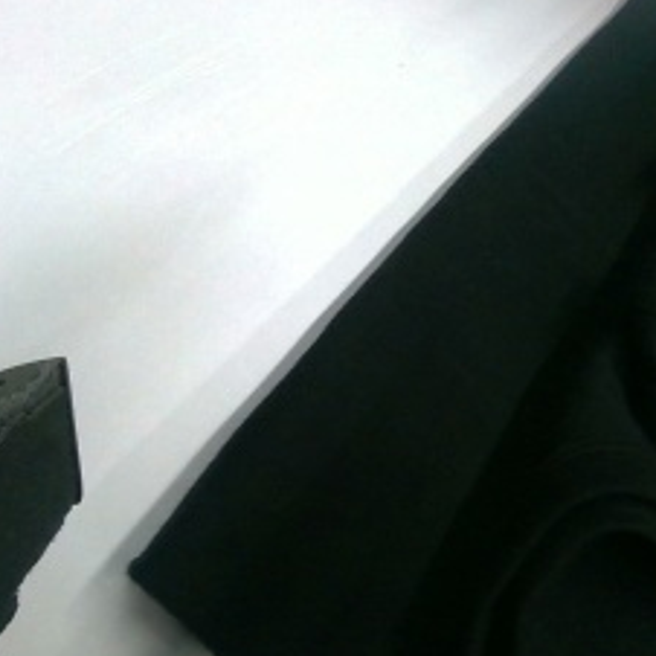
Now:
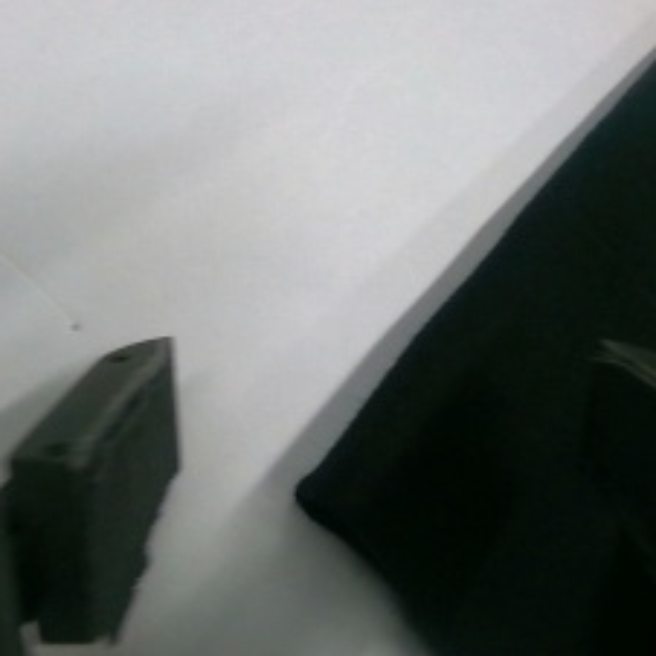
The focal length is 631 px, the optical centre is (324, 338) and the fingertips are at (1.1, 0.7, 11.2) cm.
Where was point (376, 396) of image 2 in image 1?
[198, 484]
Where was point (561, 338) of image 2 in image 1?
[379, 410]
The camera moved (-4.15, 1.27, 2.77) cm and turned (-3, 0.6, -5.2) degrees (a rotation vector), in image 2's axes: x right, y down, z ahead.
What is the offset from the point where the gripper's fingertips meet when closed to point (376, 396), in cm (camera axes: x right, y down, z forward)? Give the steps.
Match in image 1: (198, 484)
Lens distortion: small
With the camera's turn undone = (198, 484) rotated by (3, -0.6, 5.2) degrees = (181, 438)
Parallax in x = 181 − 376 = -195 px
Pixels from centre = 181 − 324 = -143 px
Depth = (focal length × move right − pixels from centre × move ahead) ÷ parallax = (631 × (-4.15) − (-143) × 2.77) ÷ (-195) = (-2618.65 − (-396.11)) ÷ (-195) = -2222.54 ÷ (-195) = 11.4 cm
Right of the camera = (x − centre x) × depth ÷ focal length = (376 − 324) × 11.4 ÷ 631 = 0.9 cm
Down from the camera = (y − centre y) × depth ÷ focal length = (396 − 338) × 11.4 ÷ 631 = 1.0 cm
Offset = (right, down, depth) − fingertips = (0.9, 1.0, 11.4) − (1.1, 0.7, 11.2) = (-0.2, 0.3, 0.2) cm
Between the fingers? yes
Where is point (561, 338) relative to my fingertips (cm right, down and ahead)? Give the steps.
Match in image 1: (379, 410)
Lens distortion: small
With the camera's turn undone = (379, 410) rotated by (3, -0.6, 5.2) degrees = (367, 381)
Parallax in x = 367 − 561 = -194 px
Pixels from centre = 367 − 324 = 43 px
Depth = (focal length × move right − pixels from centre × move ahead) ÷ parallax = (631 × (-4.15) − 43 × 2.77) ÷ (-194) = (-2618.65 − 119.11) ÷ (-194) = -2737.76 ÷ (-194) = 14.1 cm
Right of the camera = (x − centre x) × depth ÷ focal length = (561 − 324) × 14.1 ÷ 631 = 5.3 cm
Down from the camera = (y − centre y) × depth ÷ focal length = (338 − 338) × 14.1 ÷ 631 = 0.0 cm
Offset = (right, down, depth) − fingertips = (5.3, 0.0, 14.1) − (1.1, 0.7, 11.2) = (4.2, -0.7, 2.9) cm
Between the fingers? no
